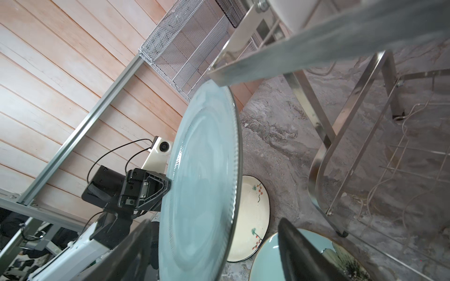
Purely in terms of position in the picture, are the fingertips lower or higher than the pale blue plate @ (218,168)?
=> lower
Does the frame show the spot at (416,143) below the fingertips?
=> no
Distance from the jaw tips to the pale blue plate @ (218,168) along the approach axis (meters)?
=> 0.055
